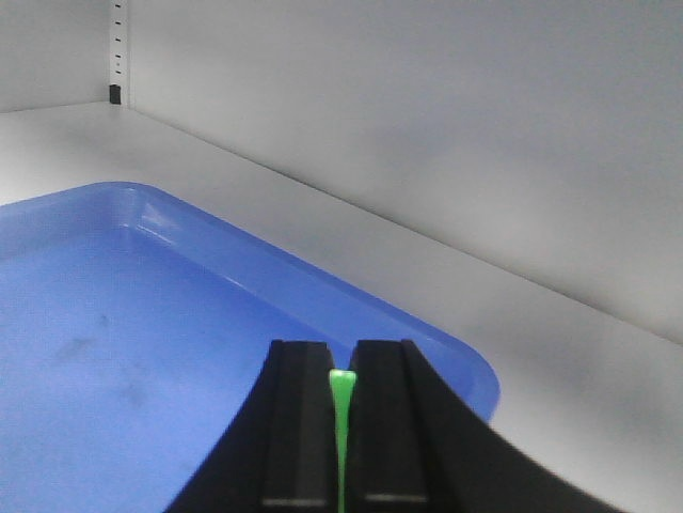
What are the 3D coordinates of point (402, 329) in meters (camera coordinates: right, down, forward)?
(0.036, 0.054, 0.319)

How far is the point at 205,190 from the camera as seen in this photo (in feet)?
1.656

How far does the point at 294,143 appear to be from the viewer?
0.565 m

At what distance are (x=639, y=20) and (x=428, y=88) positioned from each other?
165mm

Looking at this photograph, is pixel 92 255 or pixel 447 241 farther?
pixel 447 241

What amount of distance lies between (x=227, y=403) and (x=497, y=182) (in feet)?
0.999

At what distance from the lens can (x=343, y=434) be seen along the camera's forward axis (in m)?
0.094

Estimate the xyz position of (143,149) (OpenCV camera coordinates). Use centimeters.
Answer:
(-21.4, -9.8, 56.9)

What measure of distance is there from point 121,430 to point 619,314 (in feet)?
1.275

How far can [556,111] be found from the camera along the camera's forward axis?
1.393ft

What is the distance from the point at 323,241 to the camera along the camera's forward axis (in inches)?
18.17

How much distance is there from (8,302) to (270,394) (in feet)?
0.916

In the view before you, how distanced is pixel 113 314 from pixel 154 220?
0.336ft

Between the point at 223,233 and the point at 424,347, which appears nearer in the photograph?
the point at 424,347

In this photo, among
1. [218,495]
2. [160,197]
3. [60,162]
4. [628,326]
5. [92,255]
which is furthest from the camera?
[60,162]

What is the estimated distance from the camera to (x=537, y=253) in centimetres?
46.5

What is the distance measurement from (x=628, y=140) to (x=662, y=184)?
41 mm

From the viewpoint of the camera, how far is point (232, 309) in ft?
1.125

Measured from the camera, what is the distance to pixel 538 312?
425 millimetres

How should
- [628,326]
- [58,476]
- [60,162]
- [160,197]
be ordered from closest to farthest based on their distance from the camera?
[58,476] → [160,197] → [628,326] → [60,162]

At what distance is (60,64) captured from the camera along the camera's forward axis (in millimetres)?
606

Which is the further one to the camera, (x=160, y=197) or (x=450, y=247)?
(x=450, y=247)

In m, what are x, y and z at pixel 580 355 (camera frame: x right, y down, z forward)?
(0.170, 0.083, 0.385)
